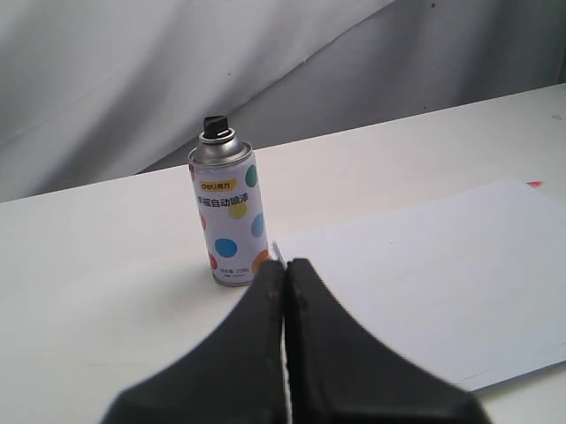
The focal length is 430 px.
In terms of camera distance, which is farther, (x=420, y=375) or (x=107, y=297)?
(x=107, y=297)

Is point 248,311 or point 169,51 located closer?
point 248,311

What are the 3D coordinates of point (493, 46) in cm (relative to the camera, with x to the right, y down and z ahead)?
(54.6, -37.6, 113.2)

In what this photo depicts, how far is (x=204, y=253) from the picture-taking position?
47.5 centimetres

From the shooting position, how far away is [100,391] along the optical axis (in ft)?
1.09

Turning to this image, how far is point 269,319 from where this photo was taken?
86 millimetres

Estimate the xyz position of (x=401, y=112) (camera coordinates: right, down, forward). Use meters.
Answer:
(0.305, -0.204, 1.114)

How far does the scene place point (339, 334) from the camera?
7.9 cm

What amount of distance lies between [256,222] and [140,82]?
571 mm

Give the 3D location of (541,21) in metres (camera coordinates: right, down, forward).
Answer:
(0.682, -0.448, 1.152)

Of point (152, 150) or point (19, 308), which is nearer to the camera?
point (19, 308)

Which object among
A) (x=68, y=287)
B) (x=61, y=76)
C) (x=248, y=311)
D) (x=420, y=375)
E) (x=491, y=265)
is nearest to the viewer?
(x=420, y=375)

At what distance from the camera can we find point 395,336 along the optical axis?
343mm

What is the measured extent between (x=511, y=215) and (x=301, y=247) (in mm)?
229

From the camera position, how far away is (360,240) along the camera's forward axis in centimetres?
46.0

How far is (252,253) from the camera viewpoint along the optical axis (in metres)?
0.42

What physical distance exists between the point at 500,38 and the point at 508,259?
3.019 feet

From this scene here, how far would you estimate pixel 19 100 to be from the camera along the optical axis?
80.3 cm

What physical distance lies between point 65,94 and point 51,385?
62.6cm

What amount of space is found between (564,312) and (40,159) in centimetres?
86.8

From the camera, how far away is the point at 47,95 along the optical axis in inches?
32.07

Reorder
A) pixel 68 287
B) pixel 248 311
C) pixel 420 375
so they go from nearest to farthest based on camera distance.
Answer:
pixel 420 375 < pixel 248 311 < pixel 68 287

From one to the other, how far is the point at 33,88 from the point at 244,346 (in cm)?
88.2
